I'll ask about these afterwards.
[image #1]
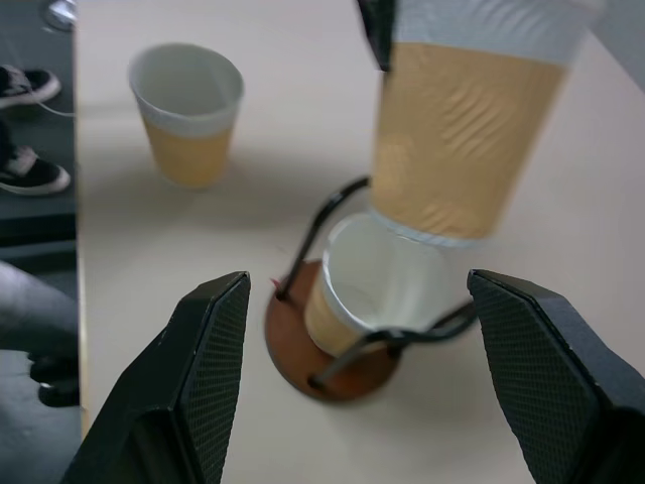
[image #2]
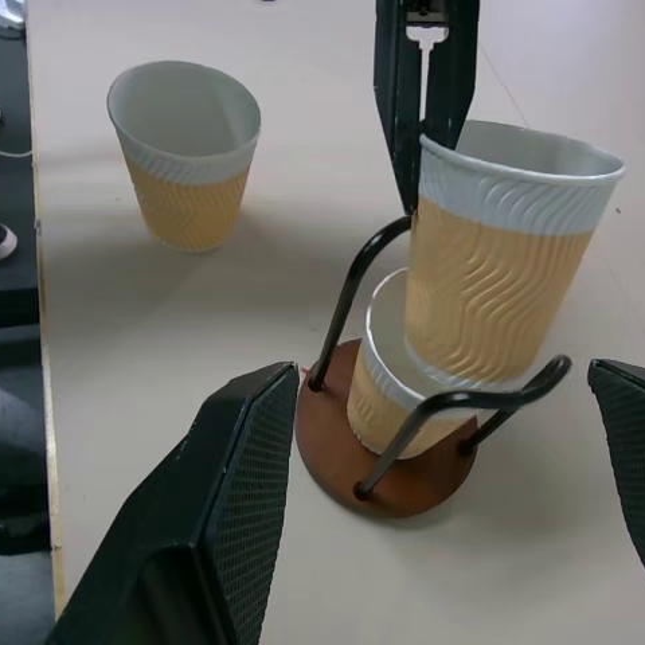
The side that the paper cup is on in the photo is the left.
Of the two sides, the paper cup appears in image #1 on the left.
